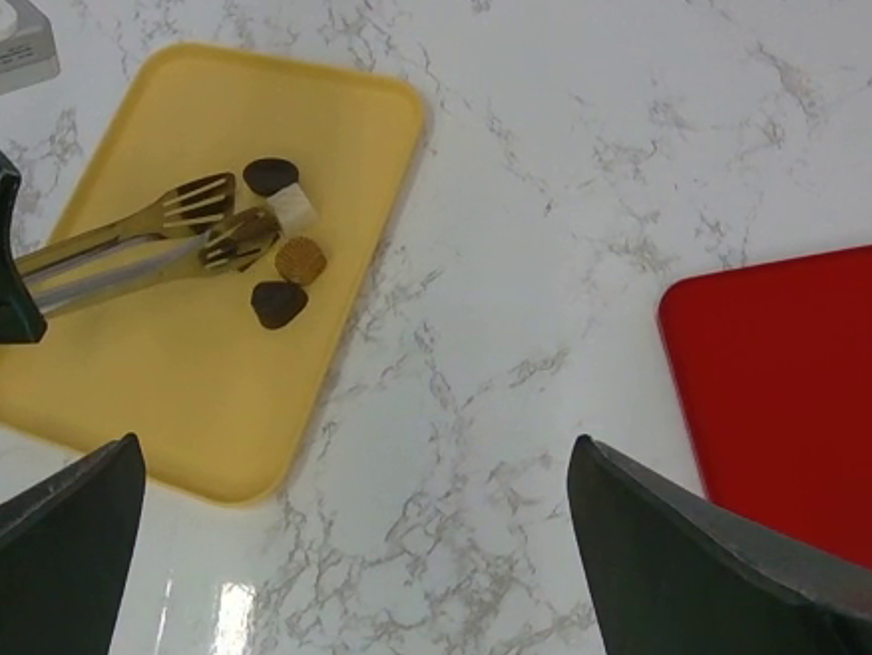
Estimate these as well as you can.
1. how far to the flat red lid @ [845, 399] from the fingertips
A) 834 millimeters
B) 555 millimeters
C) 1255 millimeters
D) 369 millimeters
D)
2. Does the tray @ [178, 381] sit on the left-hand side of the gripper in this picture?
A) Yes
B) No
A)
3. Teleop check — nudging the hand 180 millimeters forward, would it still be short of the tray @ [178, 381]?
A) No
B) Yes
B)
